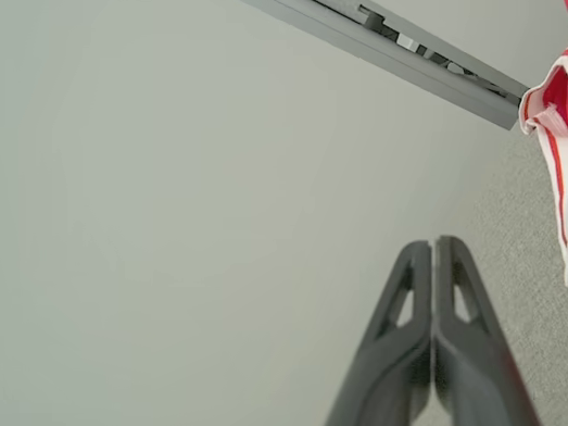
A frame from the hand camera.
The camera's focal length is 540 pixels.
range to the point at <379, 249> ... 81.7 cm
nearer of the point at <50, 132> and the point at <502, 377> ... the point at <502, 377>
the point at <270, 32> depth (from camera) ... 69.1 cm
